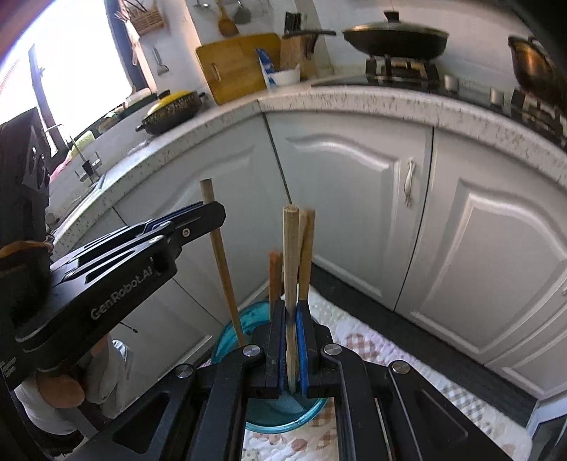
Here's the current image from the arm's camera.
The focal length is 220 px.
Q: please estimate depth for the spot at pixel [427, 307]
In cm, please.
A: 57.2 cm
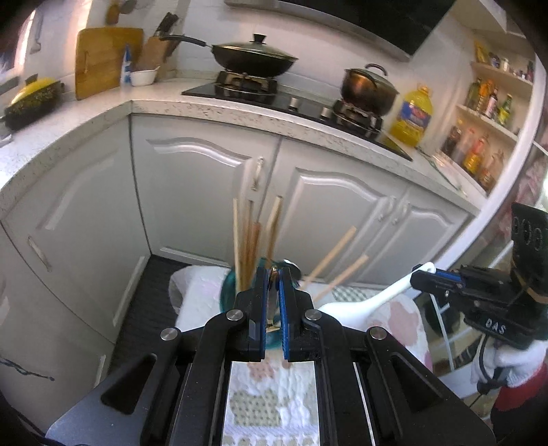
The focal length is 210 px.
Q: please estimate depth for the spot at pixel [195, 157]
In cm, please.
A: 56.0 cm
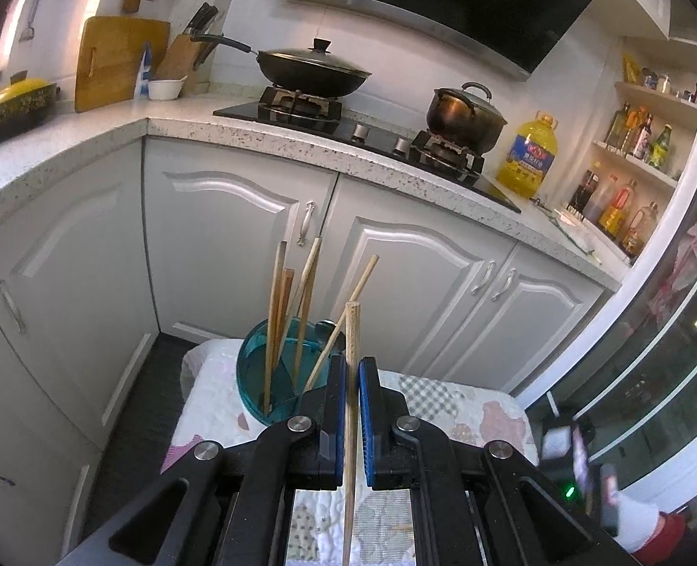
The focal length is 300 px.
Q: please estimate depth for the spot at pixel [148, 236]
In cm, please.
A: 65.4 cm
